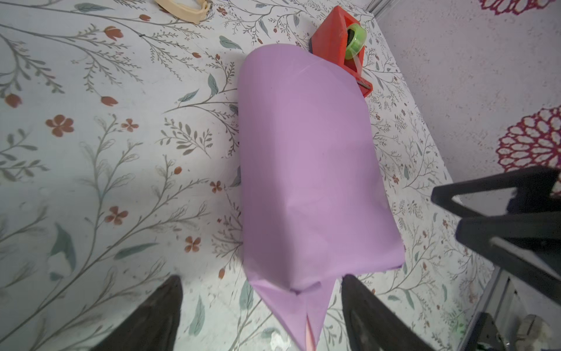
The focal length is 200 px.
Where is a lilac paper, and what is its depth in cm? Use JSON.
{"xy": [320, 230], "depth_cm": 14.3}
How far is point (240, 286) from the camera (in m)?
0.182
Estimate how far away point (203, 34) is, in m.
0.253
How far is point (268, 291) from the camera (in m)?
0.192
